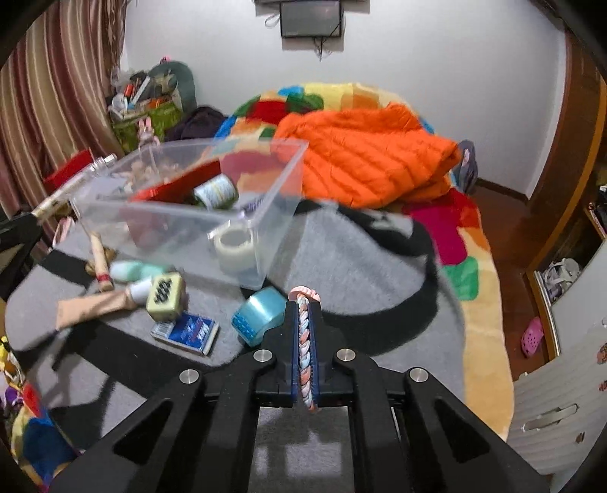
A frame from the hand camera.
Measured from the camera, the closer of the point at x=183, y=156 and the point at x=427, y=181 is the point at x=183, y=156.
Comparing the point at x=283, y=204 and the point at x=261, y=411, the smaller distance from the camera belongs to the point at x=261, y=411.
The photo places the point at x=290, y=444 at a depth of 103 mm.
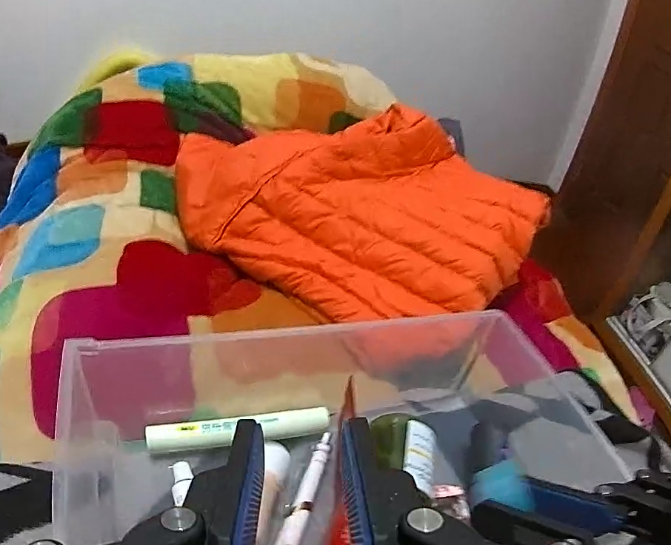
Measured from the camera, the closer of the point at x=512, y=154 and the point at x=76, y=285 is the point at x=76, y=285.
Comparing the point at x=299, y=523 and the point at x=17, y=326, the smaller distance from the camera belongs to the point at x=299, y=523.
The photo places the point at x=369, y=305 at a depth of 452 mm.
